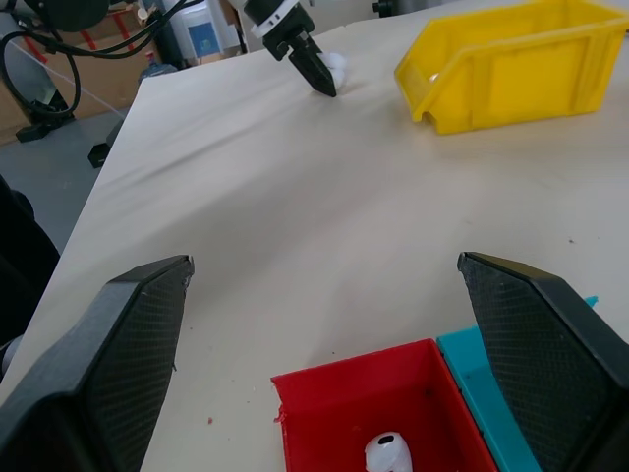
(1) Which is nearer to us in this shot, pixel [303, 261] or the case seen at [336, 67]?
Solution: The nearer one is pixel [303, 261].
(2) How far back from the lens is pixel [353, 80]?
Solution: 52.3 centimetres or so.
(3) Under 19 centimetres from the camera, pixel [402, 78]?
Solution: nope
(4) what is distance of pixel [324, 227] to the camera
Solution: I'd say 28.7 centimetres.
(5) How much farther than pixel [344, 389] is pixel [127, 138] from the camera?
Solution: Depth difference is 35.9 centimetres.
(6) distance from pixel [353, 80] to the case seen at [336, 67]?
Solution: Around 3.4 centimetres.
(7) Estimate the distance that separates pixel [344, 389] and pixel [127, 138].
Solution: Just about 48.9 centimetres.
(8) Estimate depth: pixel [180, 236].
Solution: I'd estimate 31.7 centimetres.
